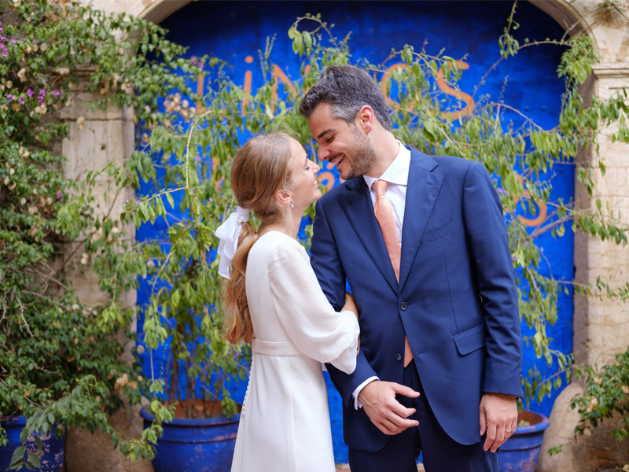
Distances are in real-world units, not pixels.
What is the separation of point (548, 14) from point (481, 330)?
3.40m

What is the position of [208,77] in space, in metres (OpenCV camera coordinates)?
(-0.75, -1.12, 4.69)

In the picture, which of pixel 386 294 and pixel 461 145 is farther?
pixel 461 145

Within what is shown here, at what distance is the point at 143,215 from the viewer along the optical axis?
308 centimetres

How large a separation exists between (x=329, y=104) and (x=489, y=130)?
184 centimetres

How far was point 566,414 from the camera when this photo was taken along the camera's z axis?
14.5 feet

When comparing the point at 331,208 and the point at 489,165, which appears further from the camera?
the point at 489,165

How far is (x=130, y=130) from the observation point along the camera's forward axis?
455 cm

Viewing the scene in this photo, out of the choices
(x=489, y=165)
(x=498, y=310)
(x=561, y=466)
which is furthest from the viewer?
(x=561, y=466)

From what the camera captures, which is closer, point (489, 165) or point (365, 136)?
point (365, 136)

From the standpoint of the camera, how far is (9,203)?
4.10 meters

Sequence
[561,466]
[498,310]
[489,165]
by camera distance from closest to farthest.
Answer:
[498,310], [489,165], [561,466]

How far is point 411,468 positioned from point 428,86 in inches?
88.5

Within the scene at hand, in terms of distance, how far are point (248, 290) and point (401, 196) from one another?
0.60 m

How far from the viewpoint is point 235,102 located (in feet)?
12.7

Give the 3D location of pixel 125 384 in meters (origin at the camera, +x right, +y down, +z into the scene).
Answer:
(-1.12, 0.88, 3.94)

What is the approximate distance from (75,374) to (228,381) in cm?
103

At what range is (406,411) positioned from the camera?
1.94 meters

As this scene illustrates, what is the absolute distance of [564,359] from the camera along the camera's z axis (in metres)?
3.80

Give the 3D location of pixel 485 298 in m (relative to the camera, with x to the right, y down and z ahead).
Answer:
(0.52, 0.19, 2.03)

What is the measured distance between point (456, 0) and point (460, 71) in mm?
1457

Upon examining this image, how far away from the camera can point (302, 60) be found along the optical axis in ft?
15.4

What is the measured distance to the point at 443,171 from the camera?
2.16 metres
